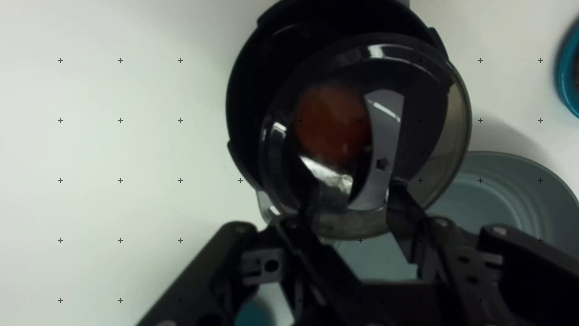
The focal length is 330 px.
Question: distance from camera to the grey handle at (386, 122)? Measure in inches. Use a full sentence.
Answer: The grey handle at (386, 122) appears at a camera distance of 5.7in.

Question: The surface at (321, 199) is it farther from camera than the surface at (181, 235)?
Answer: No

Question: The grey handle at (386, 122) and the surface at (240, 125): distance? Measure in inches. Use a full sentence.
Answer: The real-world distance between the grey handle at (386, 122) and the surface at (240, 125) is approximately 2.8in.

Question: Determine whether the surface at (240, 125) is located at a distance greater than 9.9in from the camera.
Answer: No

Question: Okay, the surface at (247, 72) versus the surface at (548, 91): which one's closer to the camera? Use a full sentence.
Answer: In the comparison between the surface at (247, 72) and the surface at (548, 91), the closer to the camera is the surface at (247, 72).

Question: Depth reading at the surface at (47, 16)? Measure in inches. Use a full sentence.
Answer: The depth of the surface at (47, 16) is 8.2in.

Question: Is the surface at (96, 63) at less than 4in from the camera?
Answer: No

